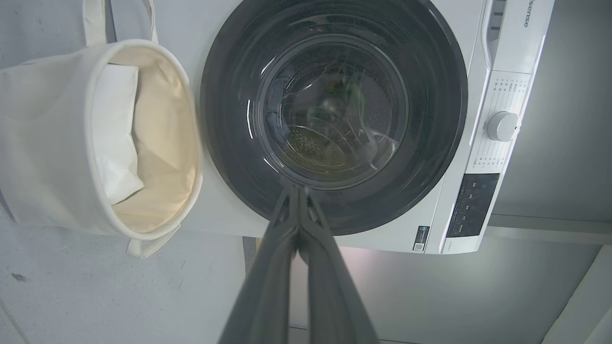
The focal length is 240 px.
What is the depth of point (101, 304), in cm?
52.5
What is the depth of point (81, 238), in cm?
47.9
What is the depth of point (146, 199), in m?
0.427
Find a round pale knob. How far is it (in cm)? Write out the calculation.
Location: (501, 126)
Endpoints: (498, 140), (504, 111)
Size in pixels = sqrt((504 - 498)^2 + (140 - 111)^2) = 30 px
True size: about 5.5 cm
Depth = focal length * true size / size in pixels = 240 * 5.5 / 30 = 44.0 cm
